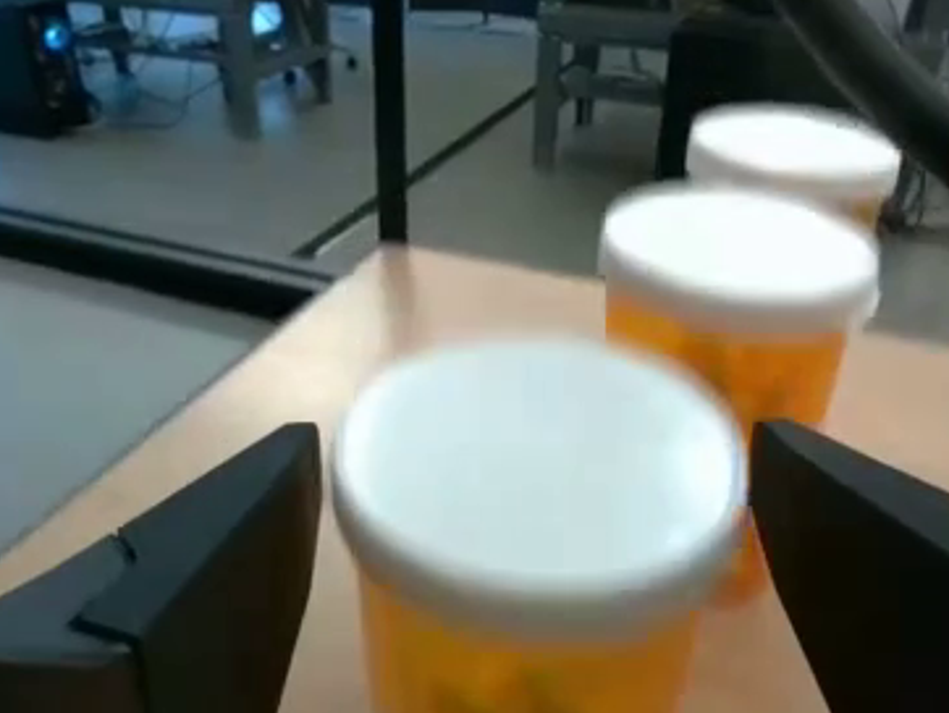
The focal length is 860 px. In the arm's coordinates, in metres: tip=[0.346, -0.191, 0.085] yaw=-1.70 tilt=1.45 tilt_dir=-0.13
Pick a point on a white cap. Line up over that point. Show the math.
White cap: pixel (541, 481)
Going straight down, the gripper lands at: (553, 468)
Error right in the picture ≈ -0.003 m
Error up in the picture ≈ -0.017 m
Picture right, in the arm's axes = (cos(yaw), sin(yaw)) = (cos(-1.70), sin(-1.70)) = (-0.129, -0.992)
Picture up, in the arm's axes = (-sin(yaw), cos(yaw)) = (0.992, -0.129)
Move = error right × picture right + error up × picture up = -0.003 × (-0.129, -0.992) + (-0.017) × (0.992, -0.129) = (-0.016, 0.005) m
Target = tip + move = (0.346, -0.191) + (-0.016, 0.005) = (0.330, -0.186) m
Distance to move = √((-0.016)² + 0.005²) = 0.017 m
Lined up to begin with (within 0.02 m)? 0.017 < 0.02, so yes
